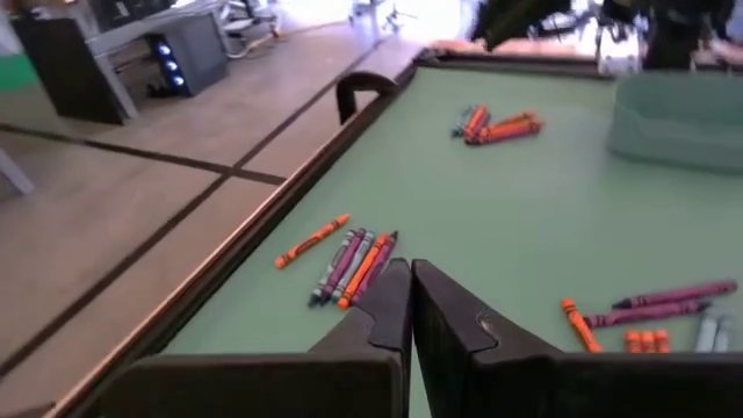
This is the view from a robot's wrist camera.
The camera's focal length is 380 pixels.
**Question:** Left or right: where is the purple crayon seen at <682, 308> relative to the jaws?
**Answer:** Going by the photo, right.

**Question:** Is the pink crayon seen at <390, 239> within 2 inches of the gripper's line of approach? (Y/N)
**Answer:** N.

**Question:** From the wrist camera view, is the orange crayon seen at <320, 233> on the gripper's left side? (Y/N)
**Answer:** Y.

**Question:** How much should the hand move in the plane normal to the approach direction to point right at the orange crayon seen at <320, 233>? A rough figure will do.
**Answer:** The gripper should go 3 inches left and 4 inches down.

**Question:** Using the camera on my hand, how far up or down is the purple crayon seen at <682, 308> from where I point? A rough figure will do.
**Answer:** Moving 4 inches down aligns it.

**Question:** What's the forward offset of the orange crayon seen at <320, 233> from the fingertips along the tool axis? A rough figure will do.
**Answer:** Around 11 inches forward.

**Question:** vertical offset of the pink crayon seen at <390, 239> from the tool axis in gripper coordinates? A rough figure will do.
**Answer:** For the arm to point straight at the pink crayon seen at <390, 239>, its up/down shift in the gripper's frame is 4 inches down.

